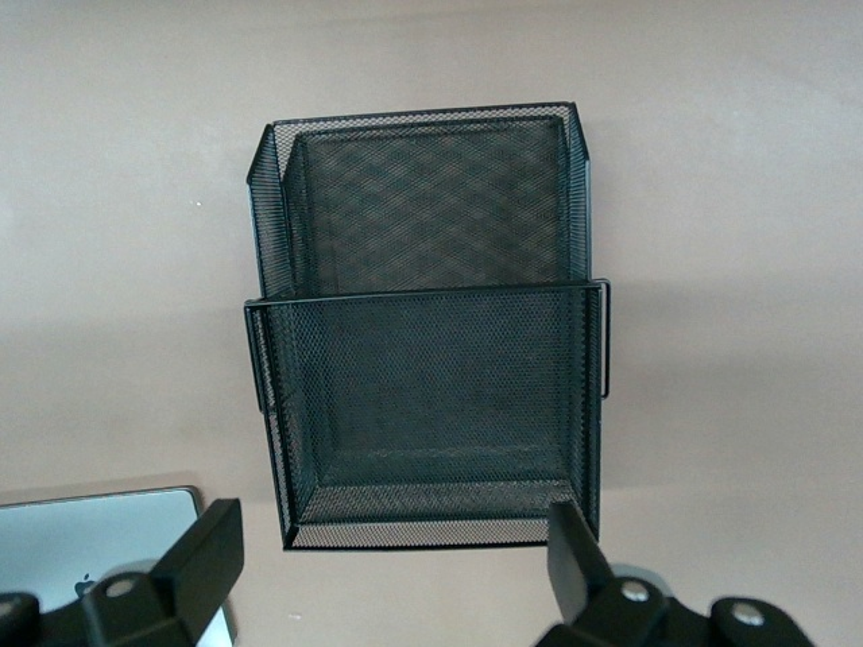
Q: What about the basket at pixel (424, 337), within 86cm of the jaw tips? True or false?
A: True
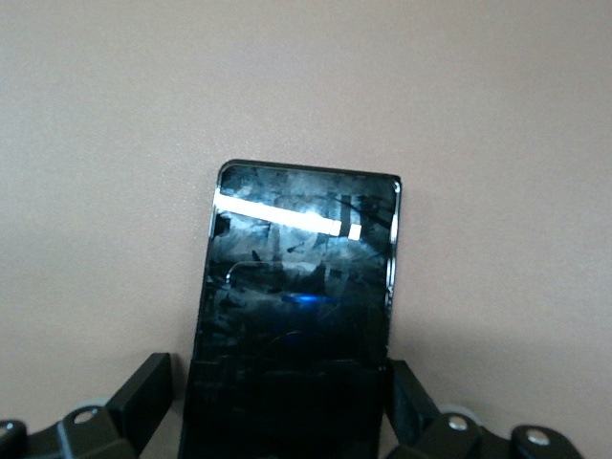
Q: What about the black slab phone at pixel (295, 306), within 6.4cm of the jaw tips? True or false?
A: True
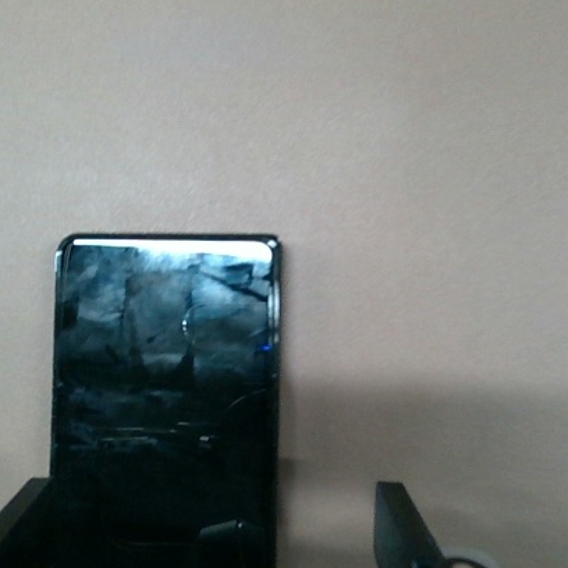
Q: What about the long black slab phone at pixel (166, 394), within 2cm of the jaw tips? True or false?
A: False
